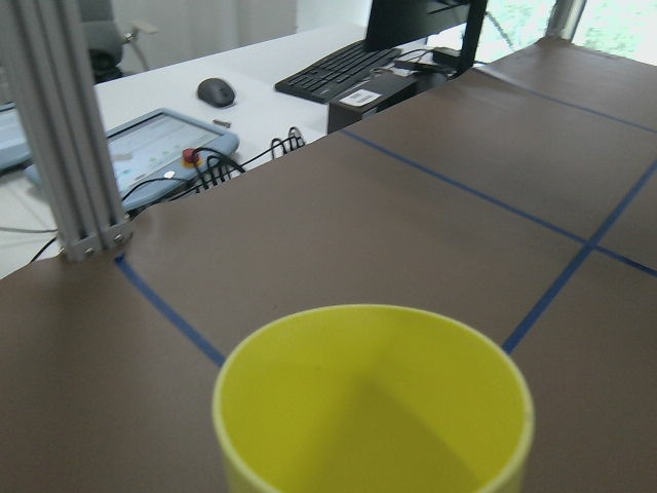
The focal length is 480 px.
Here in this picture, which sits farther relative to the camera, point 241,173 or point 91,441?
point 241,173

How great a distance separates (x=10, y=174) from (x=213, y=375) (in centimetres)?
57.4

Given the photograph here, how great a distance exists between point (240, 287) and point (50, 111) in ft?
0.742

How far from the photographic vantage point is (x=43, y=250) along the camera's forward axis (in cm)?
60.9

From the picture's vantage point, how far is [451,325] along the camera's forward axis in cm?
14.3

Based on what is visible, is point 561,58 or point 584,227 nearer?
point 584,227

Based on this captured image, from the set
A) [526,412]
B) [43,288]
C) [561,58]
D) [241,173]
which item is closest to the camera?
[526,412]

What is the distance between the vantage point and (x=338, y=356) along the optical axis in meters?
0.152

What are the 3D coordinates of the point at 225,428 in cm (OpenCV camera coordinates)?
(-2.5, 4.4, 11.7)

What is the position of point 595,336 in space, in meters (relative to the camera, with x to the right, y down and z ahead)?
(0.249, 0.082, 0.444)

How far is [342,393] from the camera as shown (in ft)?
0.501

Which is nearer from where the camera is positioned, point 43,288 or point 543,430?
point 543,430

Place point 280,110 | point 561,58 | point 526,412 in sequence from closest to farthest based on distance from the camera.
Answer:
point 526,412
point 280,110
point 561,58

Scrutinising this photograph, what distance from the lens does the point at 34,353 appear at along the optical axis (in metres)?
0.402

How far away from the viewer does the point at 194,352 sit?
1.344 feet

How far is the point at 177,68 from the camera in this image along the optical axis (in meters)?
1.158

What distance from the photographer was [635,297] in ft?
1.596

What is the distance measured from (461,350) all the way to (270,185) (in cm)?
50.4

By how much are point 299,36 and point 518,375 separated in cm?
142.4

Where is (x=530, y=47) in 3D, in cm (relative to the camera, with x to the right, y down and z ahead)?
(47.3, -47.1, 111.6)

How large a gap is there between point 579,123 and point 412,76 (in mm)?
393

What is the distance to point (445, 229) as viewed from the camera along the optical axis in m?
0.562

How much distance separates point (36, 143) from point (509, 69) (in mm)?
908
